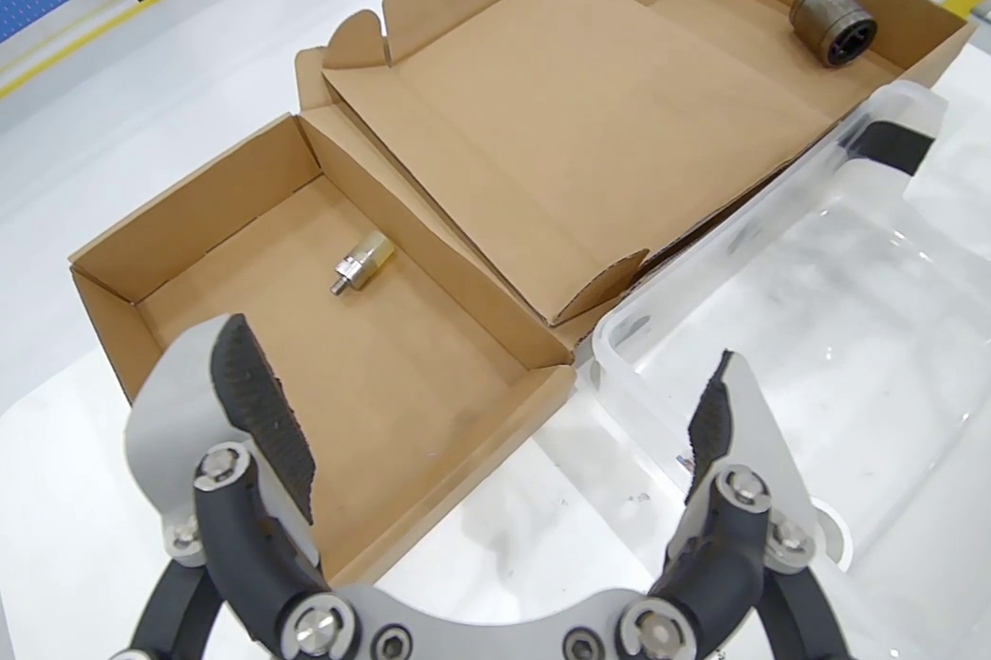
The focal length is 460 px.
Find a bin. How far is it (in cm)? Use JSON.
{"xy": [843, 313], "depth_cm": 31.8}
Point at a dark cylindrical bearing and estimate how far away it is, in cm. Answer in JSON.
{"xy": [831, 23], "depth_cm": 39.9}
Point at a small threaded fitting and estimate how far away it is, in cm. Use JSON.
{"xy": [363, 261], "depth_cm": 35.3}
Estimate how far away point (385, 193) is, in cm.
33.6
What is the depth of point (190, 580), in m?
0.076
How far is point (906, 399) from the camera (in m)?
0.289
